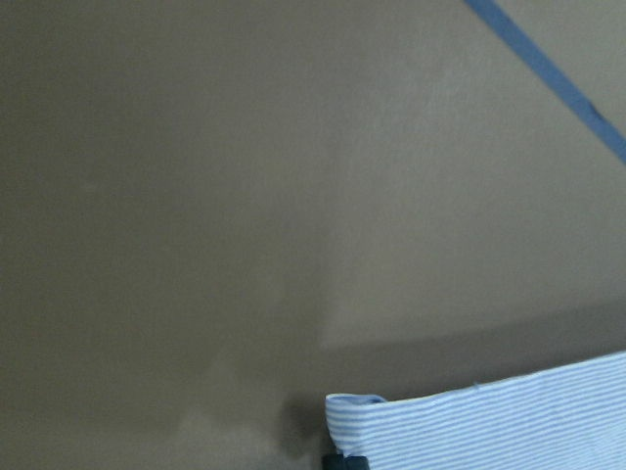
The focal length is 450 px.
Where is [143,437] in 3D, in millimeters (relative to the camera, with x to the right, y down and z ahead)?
(-54, 64, 145)

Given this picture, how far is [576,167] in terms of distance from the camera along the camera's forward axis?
0.204m

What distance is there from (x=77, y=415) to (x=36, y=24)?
115 millimetres

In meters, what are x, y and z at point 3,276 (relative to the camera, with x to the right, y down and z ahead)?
(-0.088, 0.011, 0.128)

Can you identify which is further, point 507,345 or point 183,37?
point 507,345

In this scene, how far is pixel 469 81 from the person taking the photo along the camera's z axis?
0.588ft

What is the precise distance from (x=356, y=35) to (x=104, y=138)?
9.2 cm

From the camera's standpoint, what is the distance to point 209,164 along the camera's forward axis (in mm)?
147

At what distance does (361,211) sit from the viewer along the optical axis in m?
0.168

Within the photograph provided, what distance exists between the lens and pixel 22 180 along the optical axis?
12.9 cm

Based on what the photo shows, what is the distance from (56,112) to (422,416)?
6.15 inches

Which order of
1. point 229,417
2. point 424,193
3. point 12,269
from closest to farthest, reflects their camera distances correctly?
1. point 12,269
2. point 229,417
3. point 424,193

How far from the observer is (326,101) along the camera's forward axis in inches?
6.27

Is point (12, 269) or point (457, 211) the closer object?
point (12, 269)

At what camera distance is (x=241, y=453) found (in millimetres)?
157

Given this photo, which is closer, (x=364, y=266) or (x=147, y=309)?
(x=147, y=309)

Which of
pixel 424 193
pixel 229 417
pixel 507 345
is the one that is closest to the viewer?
pixel 229 417

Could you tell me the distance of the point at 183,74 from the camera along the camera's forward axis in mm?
143

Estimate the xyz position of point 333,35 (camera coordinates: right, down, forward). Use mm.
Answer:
(7, -70, 158)

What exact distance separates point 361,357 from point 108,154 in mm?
112

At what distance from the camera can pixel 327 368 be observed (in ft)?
0.548

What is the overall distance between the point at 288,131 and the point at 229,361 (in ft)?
0.264

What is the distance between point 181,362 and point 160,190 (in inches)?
2.20
